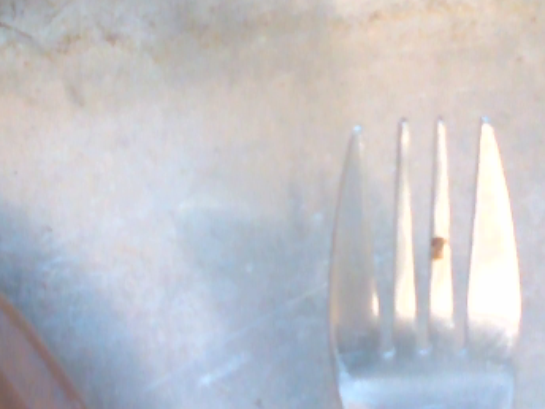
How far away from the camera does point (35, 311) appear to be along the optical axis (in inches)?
7.53

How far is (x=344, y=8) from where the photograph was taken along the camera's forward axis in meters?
0.201

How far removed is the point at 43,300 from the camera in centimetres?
19.2

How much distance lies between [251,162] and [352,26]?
0.035 m

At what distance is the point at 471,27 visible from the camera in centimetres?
20.1

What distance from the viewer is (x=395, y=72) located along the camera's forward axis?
0.200 metres

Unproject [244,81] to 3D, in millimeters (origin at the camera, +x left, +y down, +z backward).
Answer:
(6, -25, -198)

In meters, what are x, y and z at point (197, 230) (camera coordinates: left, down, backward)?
(0.015, 0.005, -0.195)

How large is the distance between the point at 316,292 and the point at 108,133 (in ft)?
0.175

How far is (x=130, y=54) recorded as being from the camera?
0.197 meters

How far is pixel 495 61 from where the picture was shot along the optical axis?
0.660 ft

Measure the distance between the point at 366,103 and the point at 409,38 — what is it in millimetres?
16

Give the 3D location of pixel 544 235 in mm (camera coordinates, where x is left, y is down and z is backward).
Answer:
(-55, 6, -199)

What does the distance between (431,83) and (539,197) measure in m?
0.032

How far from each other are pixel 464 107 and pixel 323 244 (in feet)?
0.133

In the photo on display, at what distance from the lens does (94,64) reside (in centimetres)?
19.6

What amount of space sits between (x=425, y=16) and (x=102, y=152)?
0.072 meters

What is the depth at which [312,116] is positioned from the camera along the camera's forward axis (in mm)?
198
